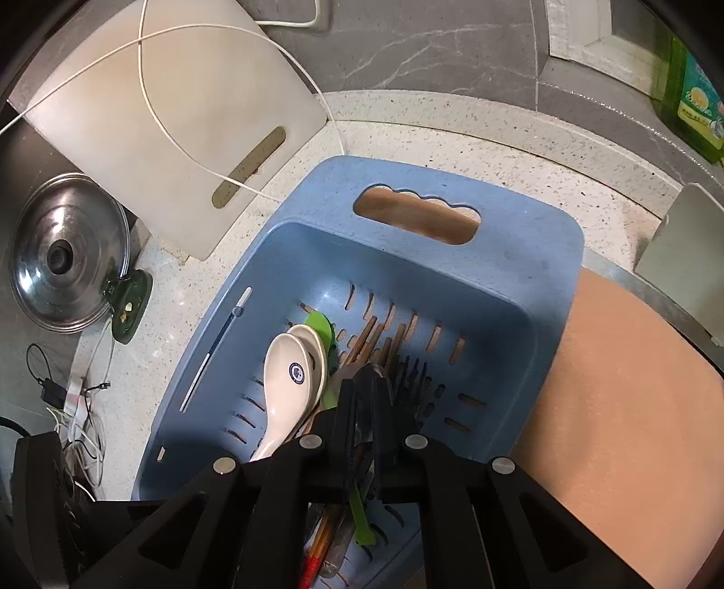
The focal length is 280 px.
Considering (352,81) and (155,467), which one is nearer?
(155,467)

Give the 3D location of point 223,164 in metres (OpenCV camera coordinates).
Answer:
(-0.171, -0.183, 0.274)

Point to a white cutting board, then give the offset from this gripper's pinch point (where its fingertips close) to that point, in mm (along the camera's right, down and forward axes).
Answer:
(172, 113), offset (-213, -259, 64)

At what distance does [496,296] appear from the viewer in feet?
0.355

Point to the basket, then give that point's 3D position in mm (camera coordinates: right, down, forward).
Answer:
(521, 272), at (69, -19, 107)

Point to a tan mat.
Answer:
[633, 407]

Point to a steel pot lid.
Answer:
(63,258)

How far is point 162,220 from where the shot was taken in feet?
0.814

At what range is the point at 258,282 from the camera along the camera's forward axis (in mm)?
178

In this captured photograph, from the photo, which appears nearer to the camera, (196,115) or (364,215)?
(364,215)

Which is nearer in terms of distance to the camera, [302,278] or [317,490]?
[317,490]

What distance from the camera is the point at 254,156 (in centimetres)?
29.8

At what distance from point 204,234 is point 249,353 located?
0.200m

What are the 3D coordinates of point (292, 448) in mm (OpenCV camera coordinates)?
(-21, 40, 76)

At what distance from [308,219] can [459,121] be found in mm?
219

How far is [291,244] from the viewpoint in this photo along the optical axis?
0.180 m

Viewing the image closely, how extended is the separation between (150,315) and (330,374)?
32.7cm

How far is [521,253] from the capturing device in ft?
0.362

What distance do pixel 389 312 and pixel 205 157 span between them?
0.922 ft

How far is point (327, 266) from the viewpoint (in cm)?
19.8

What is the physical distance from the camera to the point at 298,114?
1.011 feet
